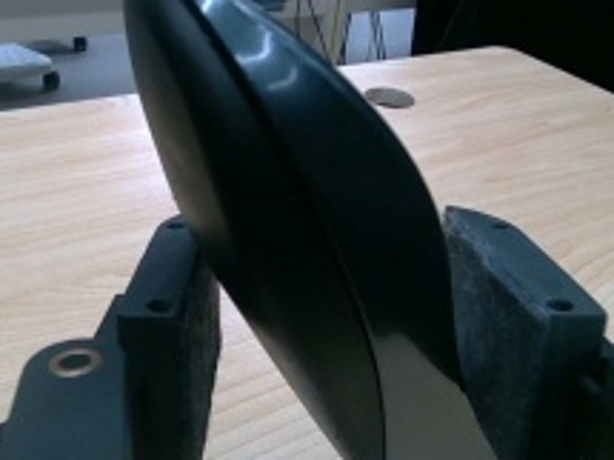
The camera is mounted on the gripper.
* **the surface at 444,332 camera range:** 82 mm
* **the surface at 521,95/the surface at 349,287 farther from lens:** the surface at 521,95
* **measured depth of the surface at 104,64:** 2027 mm
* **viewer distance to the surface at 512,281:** 81 mm
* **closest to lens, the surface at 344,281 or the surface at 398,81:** the surface at 344,281
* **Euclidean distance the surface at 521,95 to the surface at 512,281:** 615 mm
